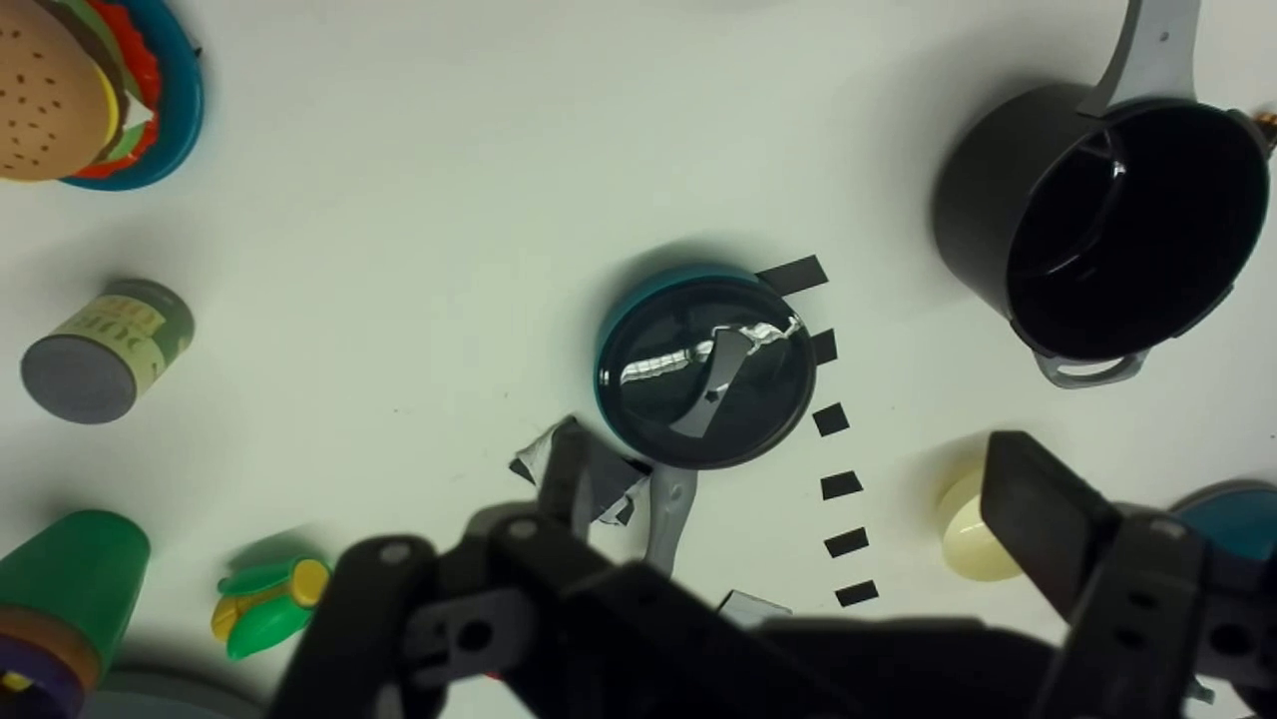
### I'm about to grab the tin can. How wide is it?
4.5 cm

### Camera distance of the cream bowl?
48.2 cm

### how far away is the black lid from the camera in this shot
36.3 cm

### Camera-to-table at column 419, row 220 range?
35.4 cm

